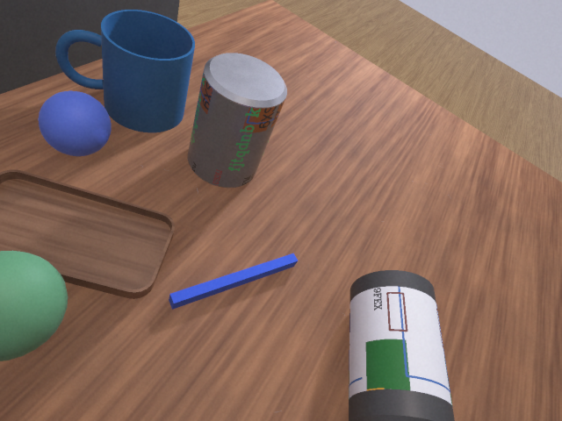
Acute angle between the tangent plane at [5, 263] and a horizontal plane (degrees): 22
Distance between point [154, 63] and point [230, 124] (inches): 3.7
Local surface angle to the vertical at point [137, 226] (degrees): 90
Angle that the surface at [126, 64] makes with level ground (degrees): 90
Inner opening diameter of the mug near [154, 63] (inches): 3.1
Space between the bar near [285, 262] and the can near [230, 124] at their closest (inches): 3.6
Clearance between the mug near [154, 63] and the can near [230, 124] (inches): 1.3
